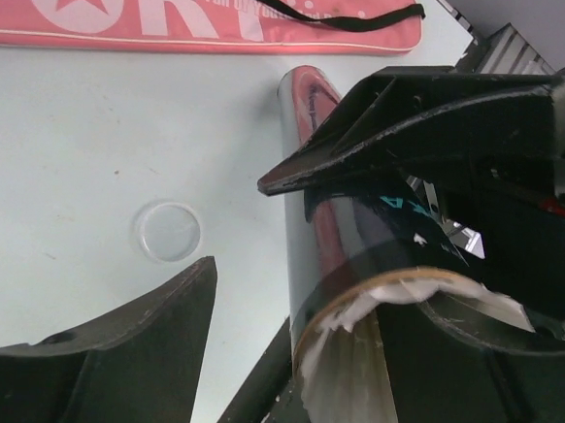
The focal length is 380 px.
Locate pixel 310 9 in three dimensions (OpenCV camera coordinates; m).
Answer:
(0.037, -0.271, 0.504)

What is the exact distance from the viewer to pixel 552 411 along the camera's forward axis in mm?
48

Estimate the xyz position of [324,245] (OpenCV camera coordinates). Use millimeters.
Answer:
(15, 12, 131)

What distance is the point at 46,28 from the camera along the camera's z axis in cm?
39.6

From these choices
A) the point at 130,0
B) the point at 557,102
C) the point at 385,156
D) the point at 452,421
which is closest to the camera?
the point at 452,421

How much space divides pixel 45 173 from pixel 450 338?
0.425 meters

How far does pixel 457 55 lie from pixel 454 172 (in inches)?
20.49

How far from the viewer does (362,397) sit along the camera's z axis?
4.76 inches

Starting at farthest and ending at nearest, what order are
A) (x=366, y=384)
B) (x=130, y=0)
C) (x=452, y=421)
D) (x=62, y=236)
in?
(x=130, y=0), (x=62, y=236), (x=366, y=384), (x=452, y=421)

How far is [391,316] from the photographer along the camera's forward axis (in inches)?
4.53

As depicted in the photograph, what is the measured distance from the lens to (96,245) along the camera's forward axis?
1.292 feet

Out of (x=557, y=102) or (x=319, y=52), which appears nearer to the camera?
(x=557, y=102)

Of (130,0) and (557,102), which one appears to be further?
(130,0)

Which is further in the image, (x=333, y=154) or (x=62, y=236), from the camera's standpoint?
(x=62, y=236)

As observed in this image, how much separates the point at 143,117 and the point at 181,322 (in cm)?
37.2

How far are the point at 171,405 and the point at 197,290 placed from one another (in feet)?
0.116

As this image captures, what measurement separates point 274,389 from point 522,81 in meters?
0.406

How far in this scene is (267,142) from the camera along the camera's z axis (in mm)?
467

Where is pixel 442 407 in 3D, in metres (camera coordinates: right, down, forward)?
(0.033, 0.041, 0.077)

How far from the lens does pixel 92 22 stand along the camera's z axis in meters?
0.412

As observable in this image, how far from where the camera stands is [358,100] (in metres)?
0.184

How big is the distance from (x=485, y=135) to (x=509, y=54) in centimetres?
63.7

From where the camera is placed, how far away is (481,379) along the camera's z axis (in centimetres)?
6.0
